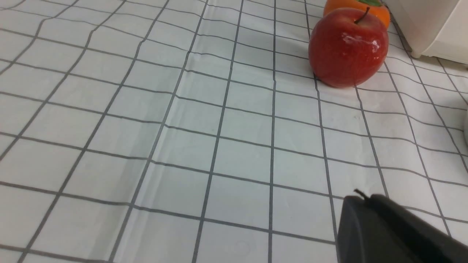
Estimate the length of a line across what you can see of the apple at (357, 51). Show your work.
Physical size ≈ 6.9 cm
Edges: (309, 39), (385, 58)
Size in pixels = sqrt((385 - 309)^2 + (58 - 39)^2) = 78 px
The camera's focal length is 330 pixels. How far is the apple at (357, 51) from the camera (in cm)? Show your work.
Depth = focal length * physical size / size in pixels = 330 * 6.9 / 78 = 29.2 cm
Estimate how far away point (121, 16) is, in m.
0.356
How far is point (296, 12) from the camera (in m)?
0.463
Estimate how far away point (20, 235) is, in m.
0.178
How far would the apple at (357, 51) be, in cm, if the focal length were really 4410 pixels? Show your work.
Depth = focal length * physical size / size in pixels = 4410 * 6.9 / 78 = 390.1 cm
